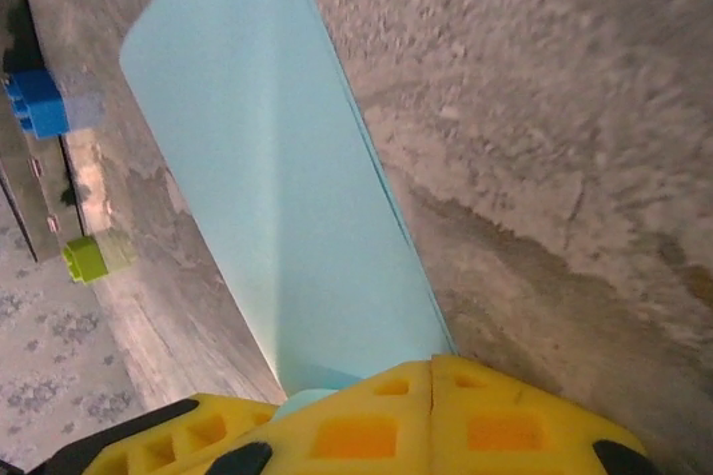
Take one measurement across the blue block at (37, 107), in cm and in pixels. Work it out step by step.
Physical span ≈ 4.2 cm
Edge pixels: (26, 71), (47, 136)
Span in the image = sqrt((47 - 26)^2 + (136 - 71)^2) = 68 px
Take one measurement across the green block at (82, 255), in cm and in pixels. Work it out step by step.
Physical span ≈ 4.0 cm
Edge pixels: (76, 238), (92, 281)
Span in the image = sqrt((92 - 76)^2 + (281 - 238)^2) = 46 px
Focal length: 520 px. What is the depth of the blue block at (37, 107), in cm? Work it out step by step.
Depth = focal length * physical span / span in the image = 520 * 4.2 / 68 = 32.1 cm
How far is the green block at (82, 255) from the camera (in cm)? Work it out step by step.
Depth = focal length * physical span / span in the image = 520 * 4.0 / 46 = 45.2 cm
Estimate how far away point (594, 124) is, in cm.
5.7
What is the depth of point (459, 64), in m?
0.07
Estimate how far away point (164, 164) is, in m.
0.20
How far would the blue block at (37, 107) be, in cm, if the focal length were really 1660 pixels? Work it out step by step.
Depth = focal length * physical span / span in the image = 1660 * 4.2 / 68 = 102.5 cm
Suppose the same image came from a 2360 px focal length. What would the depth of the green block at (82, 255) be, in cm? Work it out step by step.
Depth = focal length * physical span / span in the image = 2360 * 4.0 / 46 = 205.2 cm
